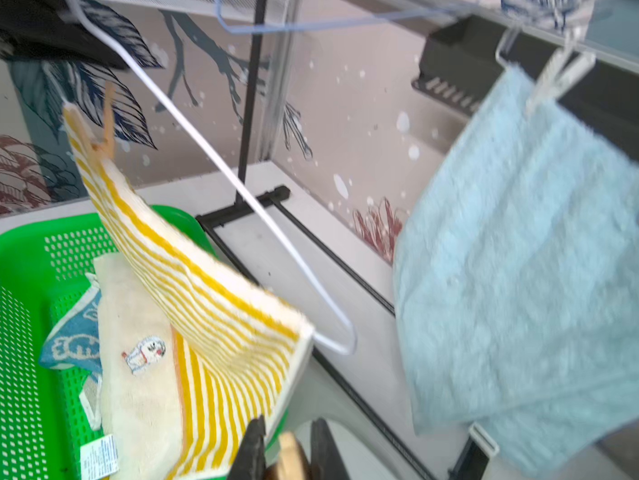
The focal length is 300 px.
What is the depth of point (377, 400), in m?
0.459
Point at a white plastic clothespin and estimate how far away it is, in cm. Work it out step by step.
Location: (559, 78)
Opposite edges: (544, 67), (573, 86)
Span in the image = √((573 - 544)² + (86 - 67)²) = 35 px
Actual span ≈ 3.1 cm
Depth = focal length · actual span / span in the image = 300 · 3.1 / 35 = 26.6 cm
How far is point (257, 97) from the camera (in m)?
0.801
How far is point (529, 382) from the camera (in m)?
0.268
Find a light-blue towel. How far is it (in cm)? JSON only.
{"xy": [559, 310], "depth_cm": 26.6}
